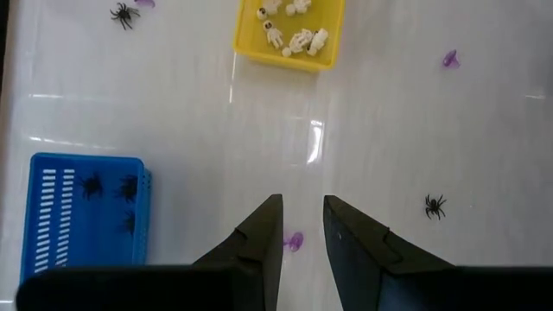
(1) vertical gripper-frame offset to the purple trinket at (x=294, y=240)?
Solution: Down: 6.3 in.
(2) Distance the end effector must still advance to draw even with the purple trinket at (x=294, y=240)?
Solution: 7.8 in.
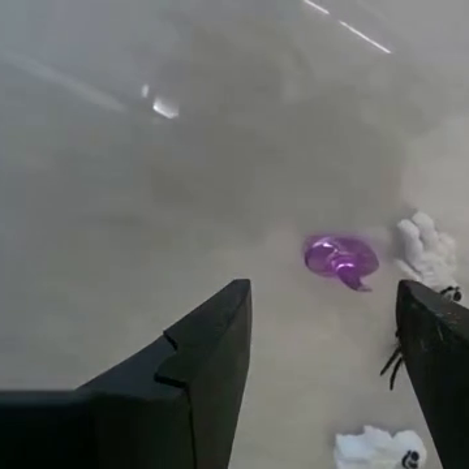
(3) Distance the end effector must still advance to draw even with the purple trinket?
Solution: 1.2 in.
